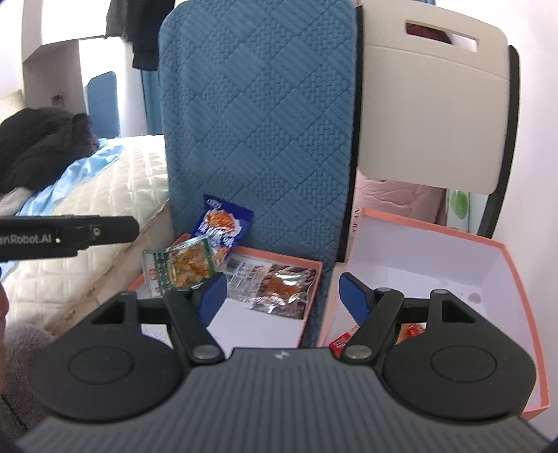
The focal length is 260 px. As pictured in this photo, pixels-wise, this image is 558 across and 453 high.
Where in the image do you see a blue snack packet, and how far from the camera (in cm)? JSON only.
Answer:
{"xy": [221, 228], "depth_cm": 50.4}

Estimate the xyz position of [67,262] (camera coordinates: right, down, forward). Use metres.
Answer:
(-0.345, 0.075, 0.298)

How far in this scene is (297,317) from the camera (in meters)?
0.392

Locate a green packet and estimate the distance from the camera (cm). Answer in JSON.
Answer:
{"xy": [181, 267], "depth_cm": 46.0}

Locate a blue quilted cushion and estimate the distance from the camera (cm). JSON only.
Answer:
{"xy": [258, 121], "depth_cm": 39.8}

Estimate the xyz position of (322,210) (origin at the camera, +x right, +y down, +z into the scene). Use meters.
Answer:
(0.065, -0.010, 0.433)

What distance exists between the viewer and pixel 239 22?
12.70 inches

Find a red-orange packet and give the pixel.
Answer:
(408, 329)

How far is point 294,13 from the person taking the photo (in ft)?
0.984

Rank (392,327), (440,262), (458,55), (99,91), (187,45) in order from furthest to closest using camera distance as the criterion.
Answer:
1. (99,91)
2. (440,262)
3. (187,45)
4. (458,55)
5. (392,327)

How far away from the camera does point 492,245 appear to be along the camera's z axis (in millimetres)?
360

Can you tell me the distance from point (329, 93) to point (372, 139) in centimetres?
11.3

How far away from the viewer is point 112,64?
1.518 metres

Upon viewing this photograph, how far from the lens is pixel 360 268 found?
47.3 cm

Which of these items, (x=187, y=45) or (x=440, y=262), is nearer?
(x=187, y=45)

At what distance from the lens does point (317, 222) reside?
0.446m

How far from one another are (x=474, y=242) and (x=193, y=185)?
557mm

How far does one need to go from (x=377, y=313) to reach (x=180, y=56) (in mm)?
488

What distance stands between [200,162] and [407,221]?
0.394 meters

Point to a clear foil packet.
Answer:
[283, 291]

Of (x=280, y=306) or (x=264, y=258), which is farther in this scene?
(x=264, y=258)

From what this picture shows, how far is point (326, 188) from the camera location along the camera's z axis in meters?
0.412
